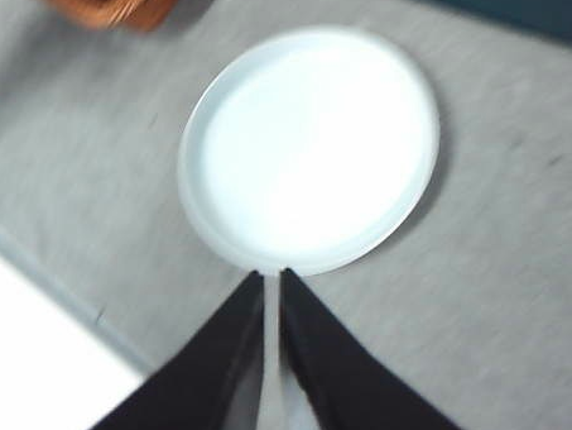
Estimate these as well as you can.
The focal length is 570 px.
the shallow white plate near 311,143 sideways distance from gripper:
right: 0.03 m
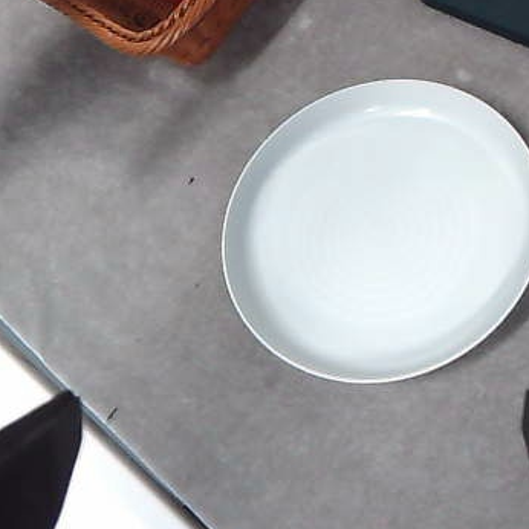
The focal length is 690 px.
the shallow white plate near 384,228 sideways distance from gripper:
right: 0.05 m
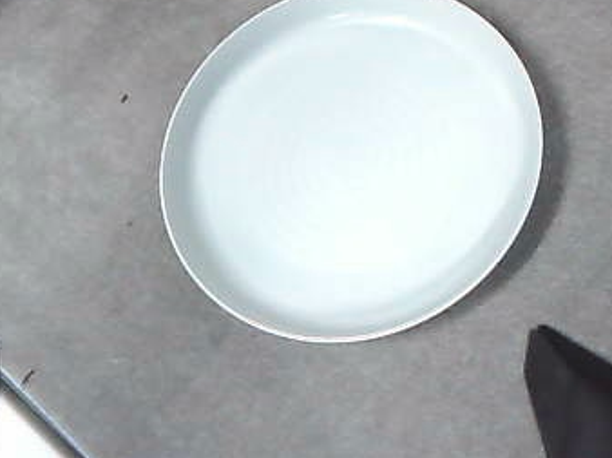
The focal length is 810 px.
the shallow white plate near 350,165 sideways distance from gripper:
right: 0.04 m
